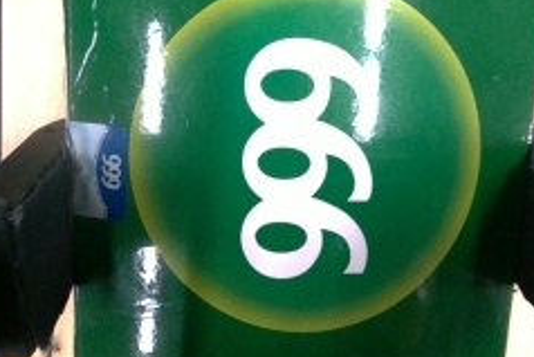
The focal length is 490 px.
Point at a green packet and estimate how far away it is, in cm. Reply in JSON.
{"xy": [304, 3], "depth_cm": 7.0}
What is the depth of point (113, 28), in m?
0.072
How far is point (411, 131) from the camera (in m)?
0.073
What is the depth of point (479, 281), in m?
0.081
